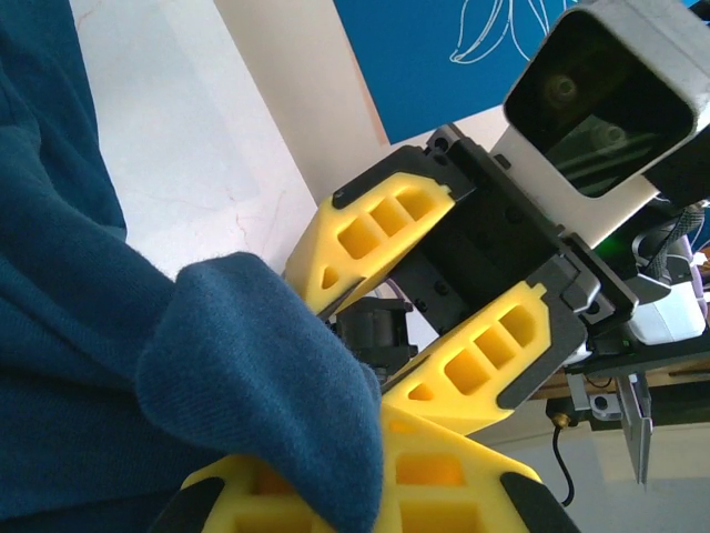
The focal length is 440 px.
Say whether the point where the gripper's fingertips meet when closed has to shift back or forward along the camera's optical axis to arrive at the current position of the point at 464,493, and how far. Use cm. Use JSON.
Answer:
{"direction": "back", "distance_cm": 3.4}

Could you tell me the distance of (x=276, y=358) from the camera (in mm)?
62

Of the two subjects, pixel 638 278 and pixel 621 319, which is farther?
pixel 638 278

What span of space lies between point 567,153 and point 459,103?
0.536m

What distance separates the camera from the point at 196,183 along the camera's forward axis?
1.443ft

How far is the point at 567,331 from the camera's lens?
0.131 m

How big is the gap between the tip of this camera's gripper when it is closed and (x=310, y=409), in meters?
0.040

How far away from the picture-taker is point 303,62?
2.080ft

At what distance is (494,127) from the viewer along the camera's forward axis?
62.6 cm

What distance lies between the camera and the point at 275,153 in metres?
0.598

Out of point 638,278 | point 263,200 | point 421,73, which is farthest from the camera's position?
point 421,73

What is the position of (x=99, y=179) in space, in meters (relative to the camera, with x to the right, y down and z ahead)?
(-0.187, -0.063, 0.316)

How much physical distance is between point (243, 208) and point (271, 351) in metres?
0.461

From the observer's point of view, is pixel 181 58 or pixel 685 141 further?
pixel 181 58

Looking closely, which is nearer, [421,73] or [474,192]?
[474,192]

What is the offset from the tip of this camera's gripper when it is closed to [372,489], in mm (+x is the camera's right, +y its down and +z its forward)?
(1, -4, -33)

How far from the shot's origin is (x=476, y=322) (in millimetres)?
125

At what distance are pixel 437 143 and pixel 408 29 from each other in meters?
0.497

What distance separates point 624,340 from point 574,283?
0.375 metres

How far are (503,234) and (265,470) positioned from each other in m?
0.120

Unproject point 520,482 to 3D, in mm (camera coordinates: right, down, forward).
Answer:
(23, 30, 61)

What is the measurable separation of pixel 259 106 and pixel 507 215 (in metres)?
0.513

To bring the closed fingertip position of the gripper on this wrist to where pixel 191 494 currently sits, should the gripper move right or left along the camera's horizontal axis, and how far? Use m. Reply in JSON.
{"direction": "left", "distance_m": 0.024}

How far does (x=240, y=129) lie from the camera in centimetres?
53.4

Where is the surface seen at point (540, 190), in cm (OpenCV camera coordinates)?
(6.3, -2.6, 14.8)

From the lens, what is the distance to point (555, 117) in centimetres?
12.5

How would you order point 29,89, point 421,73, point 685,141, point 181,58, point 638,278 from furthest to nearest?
point 421,73
point 181,58
point 29,89
point 638,278
point 685,141
